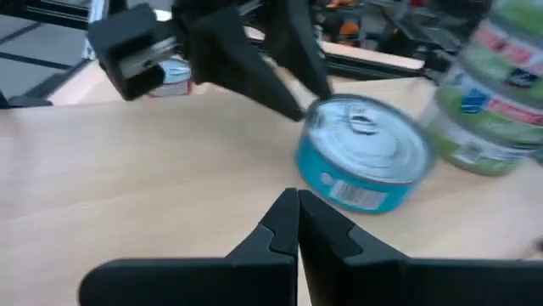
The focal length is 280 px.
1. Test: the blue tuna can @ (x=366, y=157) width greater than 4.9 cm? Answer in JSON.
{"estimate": true}
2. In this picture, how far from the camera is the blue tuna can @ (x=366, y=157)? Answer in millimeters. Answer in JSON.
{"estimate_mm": 156}
